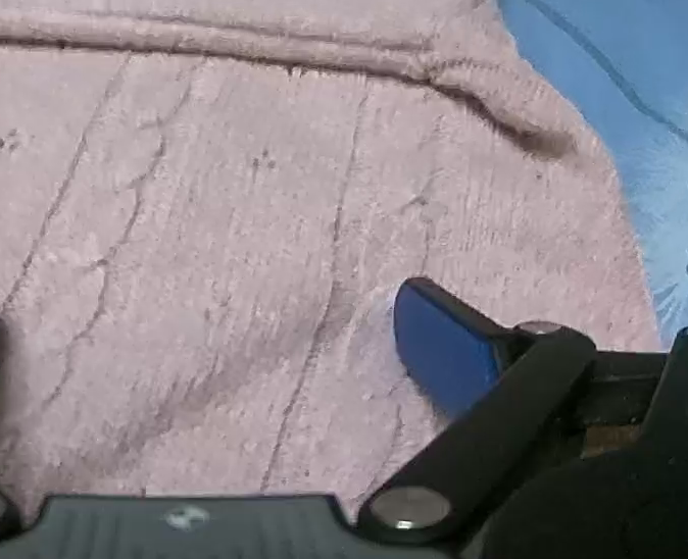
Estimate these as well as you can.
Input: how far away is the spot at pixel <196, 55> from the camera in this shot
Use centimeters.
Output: ~22.0 centimeters
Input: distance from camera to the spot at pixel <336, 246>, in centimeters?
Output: ~17.4 centimeters
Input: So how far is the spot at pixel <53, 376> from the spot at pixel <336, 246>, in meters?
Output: ~0.069 meters
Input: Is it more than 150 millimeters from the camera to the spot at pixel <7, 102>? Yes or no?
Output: Yes
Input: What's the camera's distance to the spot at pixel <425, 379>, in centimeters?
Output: ~13.0 centimeters
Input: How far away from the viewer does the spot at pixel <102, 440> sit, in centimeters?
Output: ~14.0 centimeters
